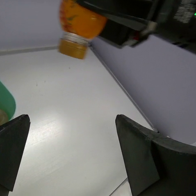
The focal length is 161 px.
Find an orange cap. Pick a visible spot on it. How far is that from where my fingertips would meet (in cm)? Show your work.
Where the fingertips would meet: at (71, 117), depth ≈ 14.9 cm
Orange cap: at (73, 49), depth ≈ 21.0 cm
Ahead = object depth - fingertip depth = 21.0 - 14.9 = 6.1 cm
Right of the fingertips ≈ -0.1 cm
Down from the fingertips ≈ -8.2 cm
Total distance = √(ahead² + right² + down²) = √(6.1² + (-0.1)² + (-8.2)²) = 10.2 cm
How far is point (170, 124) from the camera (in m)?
0.82
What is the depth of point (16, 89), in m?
0.64
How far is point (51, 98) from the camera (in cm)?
68.1
